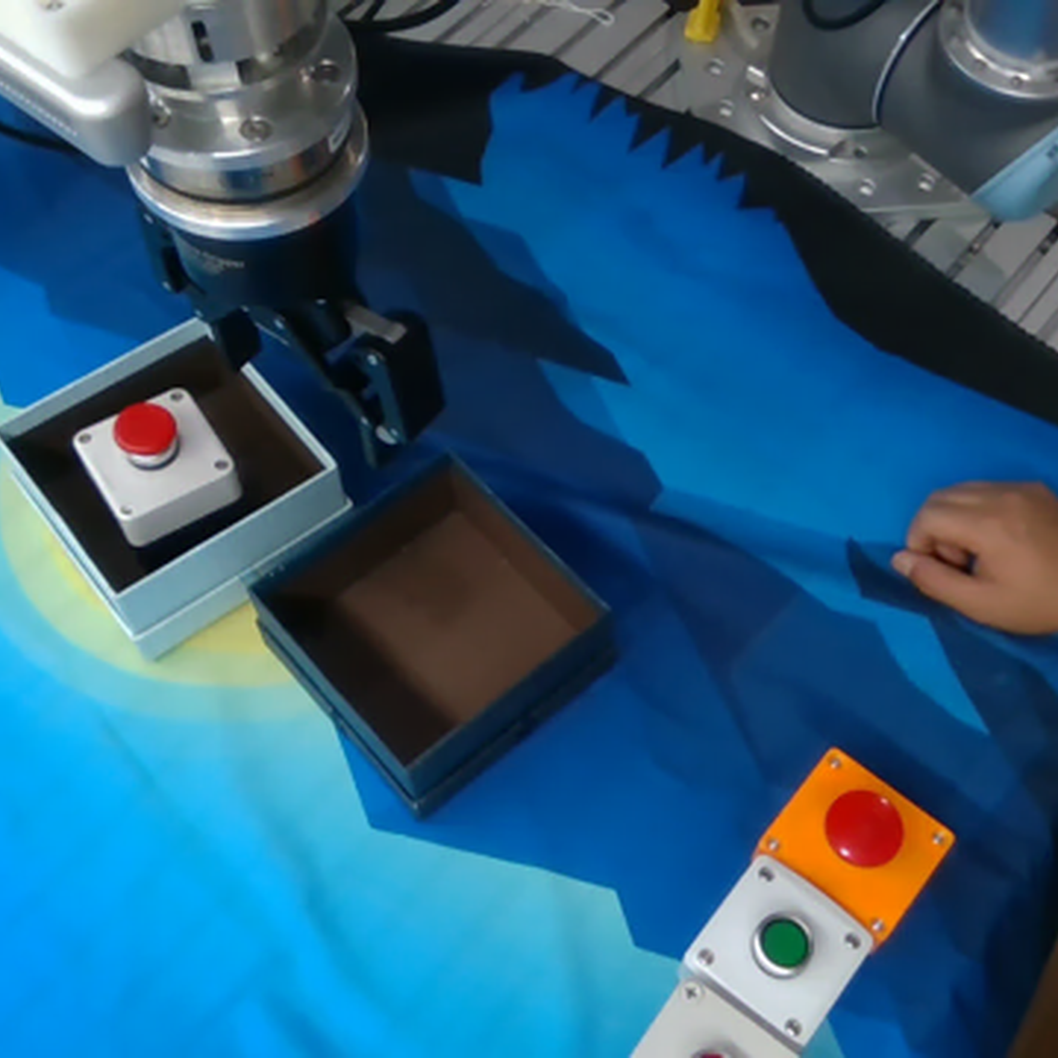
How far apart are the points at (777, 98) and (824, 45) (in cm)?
7.9
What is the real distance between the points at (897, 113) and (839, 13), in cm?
7.7
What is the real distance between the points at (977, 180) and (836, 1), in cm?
15.2
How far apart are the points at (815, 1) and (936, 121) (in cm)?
11.8
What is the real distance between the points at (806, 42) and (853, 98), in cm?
5.1
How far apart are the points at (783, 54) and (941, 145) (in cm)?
15.0
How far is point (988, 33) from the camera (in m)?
0.811
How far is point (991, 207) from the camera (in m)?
0.900
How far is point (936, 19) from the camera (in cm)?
88.4
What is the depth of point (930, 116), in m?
0.893
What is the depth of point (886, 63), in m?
0.903
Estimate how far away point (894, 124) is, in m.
0.925
